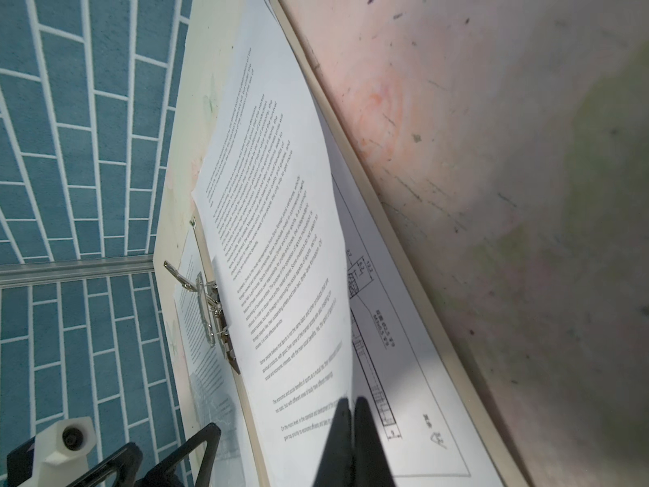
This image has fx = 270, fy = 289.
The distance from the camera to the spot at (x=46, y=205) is 52 cm.
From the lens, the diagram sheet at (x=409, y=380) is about 12 cm away.
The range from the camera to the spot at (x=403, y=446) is 12 cm.
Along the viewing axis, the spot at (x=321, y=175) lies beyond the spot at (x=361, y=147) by 2 cm.
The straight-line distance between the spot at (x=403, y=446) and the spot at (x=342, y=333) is 6 cm.
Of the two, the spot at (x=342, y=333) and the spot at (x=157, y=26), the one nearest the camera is the spot at (x=342, y=333).
